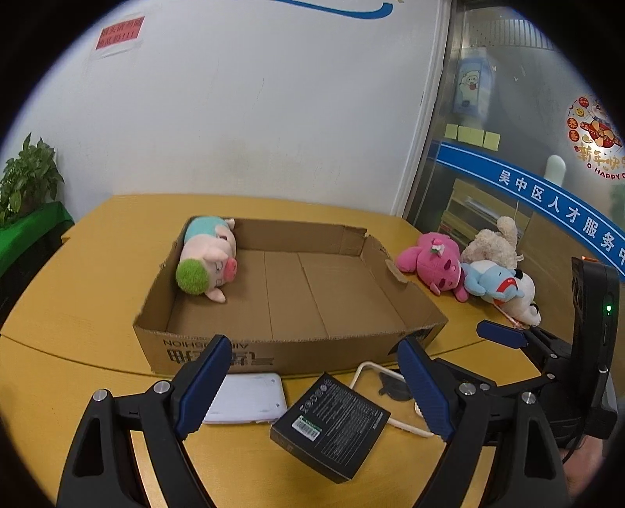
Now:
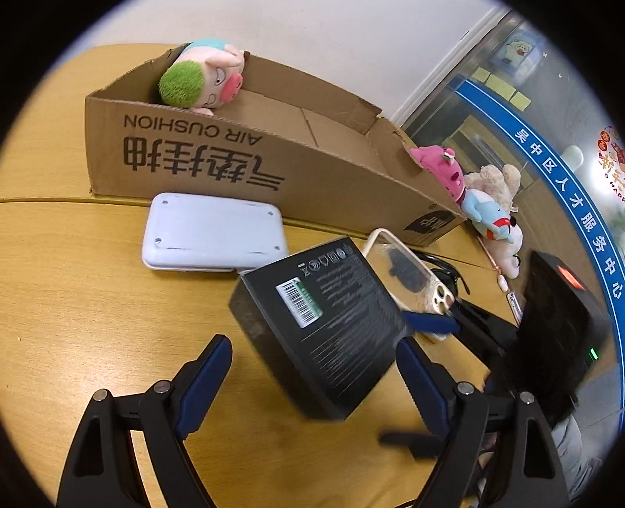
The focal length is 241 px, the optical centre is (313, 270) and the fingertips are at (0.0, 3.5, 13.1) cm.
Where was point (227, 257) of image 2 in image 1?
[247, 415]
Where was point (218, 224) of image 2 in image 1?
[238, 394]
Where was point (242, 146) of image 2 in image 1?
[239, 349]
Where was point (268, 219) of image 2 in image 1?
[271, 385]
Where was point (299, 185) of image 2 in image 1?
[285, 360]
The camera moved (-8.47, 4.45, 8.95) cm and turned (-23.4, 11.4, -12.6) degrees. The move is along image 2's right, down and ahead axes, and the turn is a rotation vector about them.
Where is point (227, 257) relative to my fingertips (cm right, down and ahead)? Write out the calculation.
Match in image 1: (247, 415)
Lens distortion: too large to triangulate
Depth by eye ~ 14.6 cm
Right of the camera ~ -5.4 cm
Down from the camera ~ -0.8 cm
Offset = (right, down, depth) - fingertips = (-5.4, -0.8, 14.6) - (0.0, 3.5, 13.1) = (-5.4, -4.3, 1.5) cm
Between the fingers? no
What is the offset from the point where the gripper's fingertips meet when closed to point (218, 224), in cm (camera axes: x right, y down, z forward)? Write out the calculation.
Match in image 1: (238, 394)
Lens distortion: too large to triangulate
Depth by eye ~ 15.3 cm
Right of the camera ~ -6.5 cm
Down from the camera ~ -3.1 cm
Offset = (right, down, depth) - fingertips = (-6.5, -3.1, 15.3) - (0.0, 3.5, 13.1) = (-6.5, -6.6, 2.2) cm
Between the fingers? no
